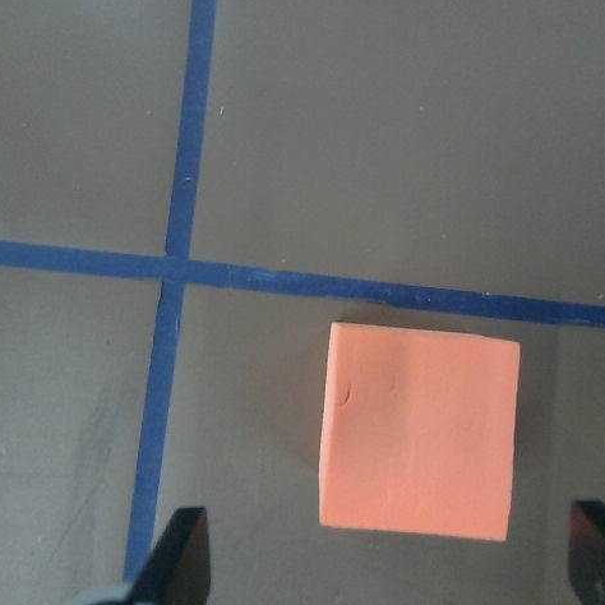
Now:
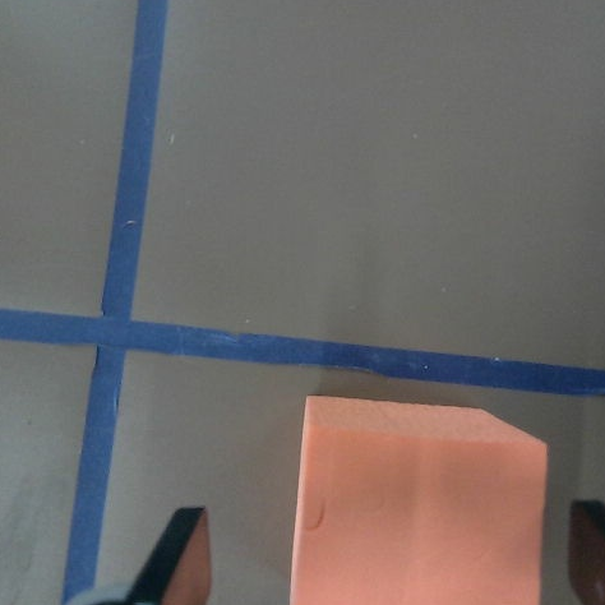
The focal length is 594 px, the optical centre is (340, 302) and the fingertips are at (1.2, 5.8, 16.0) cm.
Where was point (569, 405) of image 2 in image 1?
[547, 332]
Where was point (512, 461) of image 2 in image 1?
[491, 357]
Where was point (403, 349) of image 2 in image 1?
[410, 284]
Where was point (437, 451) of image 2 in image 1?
[435, 348]
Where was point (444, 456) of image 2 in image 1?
[440, 352]
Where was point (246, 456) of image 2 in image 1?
[283, 371]
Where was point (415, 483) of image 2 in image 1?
[417, 372]
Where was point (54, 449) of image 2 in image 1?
[127, 364]
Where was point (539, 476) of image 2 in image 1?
[513, 369]
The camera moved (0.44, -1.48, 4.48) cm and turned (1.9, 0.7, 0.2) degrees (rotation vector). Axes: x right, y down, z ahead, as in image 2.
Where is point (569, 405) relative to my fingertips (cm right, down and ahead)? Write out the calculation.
Match in image 1: (547, 332)
Lens distortion: small
Corrected for the turn = (547, 332) rotated by (-1.9, -0.7, -0.2) degrees = (539, 351)
Parallax in y = 351 - 405 = -54 px
Pixels from centre = 351 - 302 = 49 px
Depth = (focal length * move down - pixels from centre * move ahead) / parallax = (594 * (-1.48) - 49 * 4.48) / (-54) = (-879.12 - 219.52) / (-54) = -1098.64 / (-54) = 20.3 cm
Right of the camera = (x - centre x) * depth / focal length = (569 - 340) * 20.3 / 594 = 7.8 cm
Down from the camera = (y - centre y) * depth / focal length = (405 - 302) * 20.3 / 594 = 3.5 cm
From the fingertips = (right, down, depth) - fingertips = (7.8, 3.5, 20.3) - (1.2, 5.8, 16.0) = (6.6, -2.3, 4.3) cm
Between the fingers? no
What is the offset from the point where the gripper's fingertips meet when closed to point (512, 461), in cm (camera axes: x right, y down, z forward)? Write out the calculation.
Match in image 1: (491, 357)
Lens distortion: small
Corrected for the turn = (491, 357) rotated by (-1.9, -0.7, -0.2) degrees = (484, 376)
Parallax in y = 376 - 461 = -85 px
Pixels from centre = 376 - 302 = 74 px
Depth = (focal length * move down - pixels from centre * move ahead) / parallax = (594 * (-1.48) - 74 * 4.48) / (-85) = (-879.12 - 331.52) / (-85) = -1210.64 / (-85) = 14.2 cm
Right of the camera = (x - centre x) * depth / focal length = (512 - 340) * 14.2 / 594 = 4.1 cm
Down from the camera = (y - centre y) * depth / focal length = (461 - 302) * 14.2 / 594 = 3.8 cm
From the fingertips = (right, down, depth) - fingertips = (4.1, 3.8, 14.2) - (1.2, 5.8, 16.0) = (2.9, -2.0, -1.8) cm
Between the fingers? no
